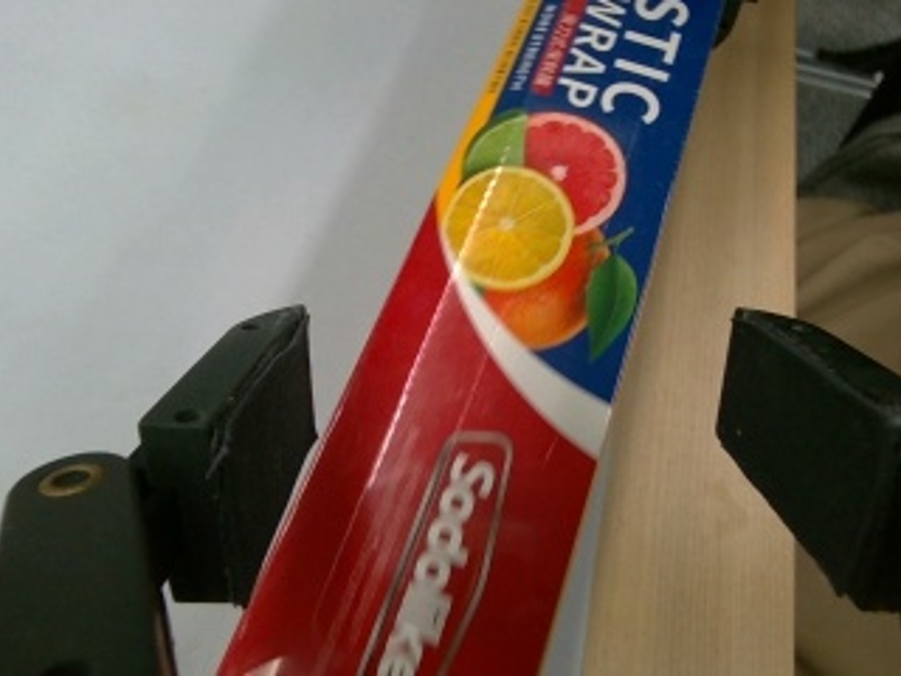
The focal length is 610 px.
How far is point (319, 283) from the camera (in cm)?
22.4
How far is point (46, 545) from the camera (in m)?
0.058
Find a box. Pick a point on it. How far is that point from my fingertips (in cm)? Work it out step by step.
Where the fingertips would meet: pixel (511, 373), depth ≈ 11.2 cm
Box: pixel (494, 367), depth ≈ 11.9 cm
Ahead = object depth - fingertip depth = 11.9 - 11.2 = 0.7 cm
Right of the fingertips ≈ -0.3 cm
Down from the fingertips ≈ -0.1 cm
Total distance = √(ahead² + right² + down²) = √(0.7² + (-0.3)² + (-0.1)²) = 0.8 cm
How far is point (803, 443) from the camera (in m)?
0.081
